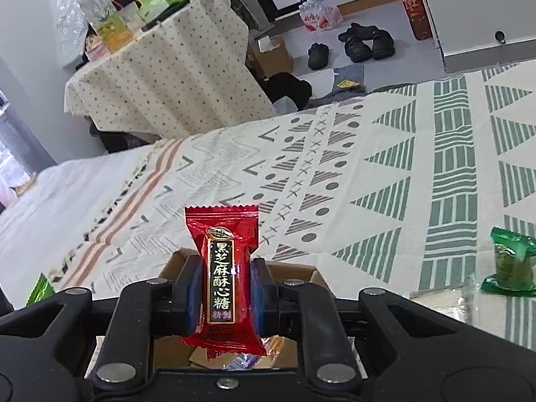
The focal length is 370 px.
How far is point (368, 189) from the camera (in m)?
0.42
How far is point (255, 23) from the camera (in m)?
3.18
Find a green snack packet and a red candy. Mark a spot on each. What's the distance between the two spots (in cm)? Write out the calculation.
Green snack packet: at (513, 277), depth ≈ 21.2 cm
Red candy: at (223, 232), depth ≈ 13.0 cm
Gap across the image ≈ 22.4 cm
Depth gap = 21.2 − 13.0 = 8.2 cm
Straight-line distance = √(gap across the image² + depth gap²) = √(22.4² + 8.2²) = 23.9 cm
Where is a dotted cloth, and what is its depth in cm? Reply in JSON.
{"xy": [182, 80], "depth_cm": 94.1}
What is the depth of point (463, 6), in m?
1.12
